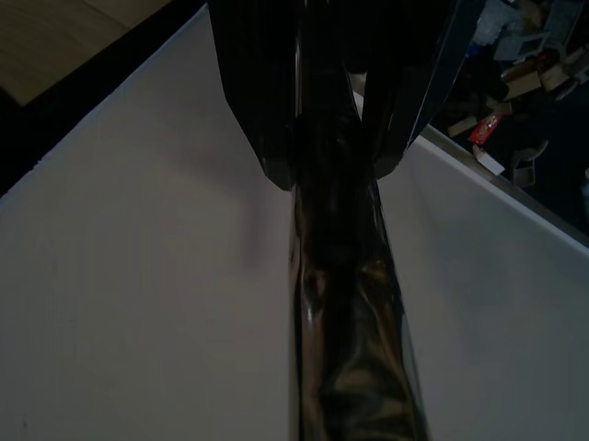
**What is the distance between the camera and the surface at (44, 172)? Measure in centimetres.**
approx. 32.4 cm

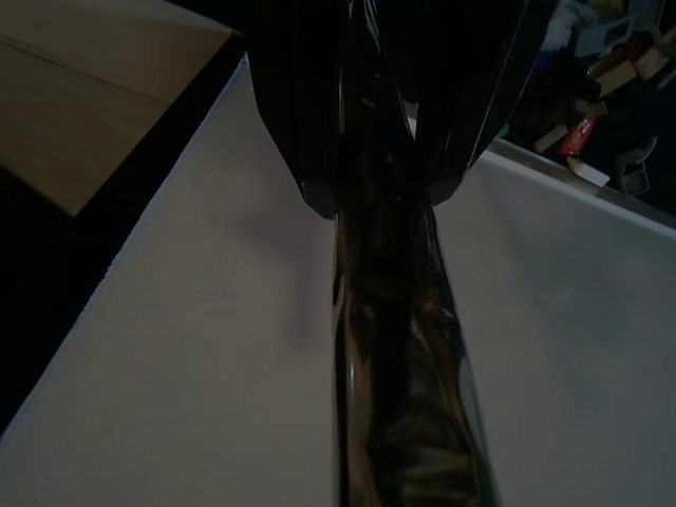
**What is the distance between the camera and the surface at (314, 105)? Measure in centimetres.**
approx. 6.9 cm

